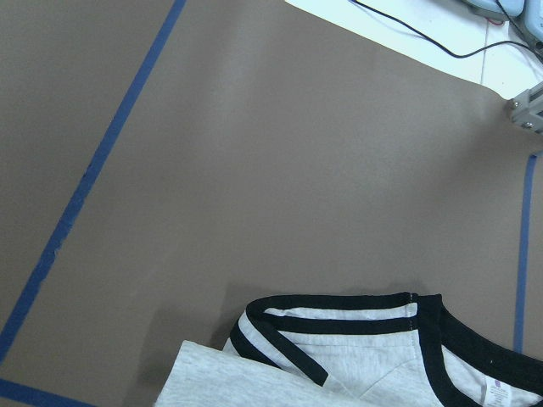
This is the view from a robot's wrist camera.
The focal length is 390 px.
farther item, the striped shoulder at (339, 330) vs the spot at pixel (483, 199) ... The spot at pixel (483, 199).
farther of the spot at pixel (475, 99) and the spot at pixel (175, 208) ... The spot at pixel (475, 99).
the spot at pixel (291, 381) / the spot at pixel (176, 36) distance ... 12.3 inches.
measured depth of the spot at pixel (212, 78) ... 14.2 inches.
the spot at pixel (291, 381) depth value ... 11.0 inches.
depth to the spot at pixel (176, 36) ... 14.3 inches.
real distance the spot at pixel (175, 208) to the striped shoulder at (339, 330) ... 6.5 inches.
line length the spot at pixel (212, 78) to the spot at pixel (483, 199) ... 11.4 inches.
